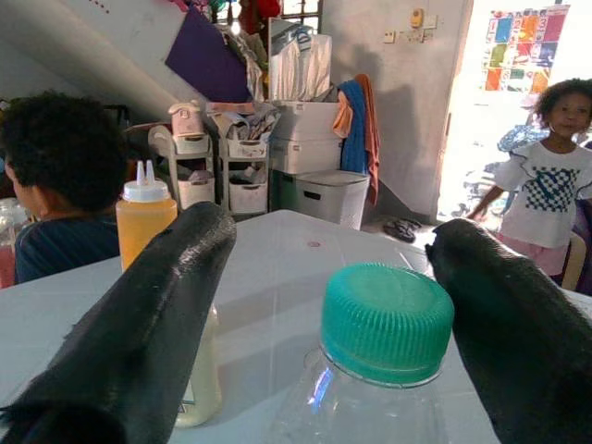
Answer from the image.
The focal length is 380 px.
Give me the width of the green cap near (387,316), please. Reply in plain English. The green cap near (387,316) measures 2.7 centimetres across.
